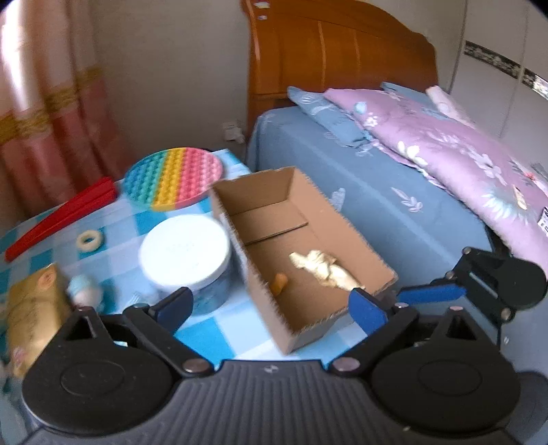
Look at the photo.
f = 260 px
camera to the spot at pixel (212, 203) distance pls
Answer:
About 0.326 metres.
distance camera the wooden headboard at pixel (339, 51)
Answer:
About 1.050 metres.
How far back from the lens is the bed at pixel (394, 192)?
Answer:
About 0.685 metres.
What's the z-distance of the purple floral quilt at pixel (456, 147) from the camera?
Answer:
About 0.687 metres.
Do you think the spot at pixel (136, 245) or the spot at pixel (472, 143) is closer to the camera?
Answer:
The spot at pixel (136, 245).
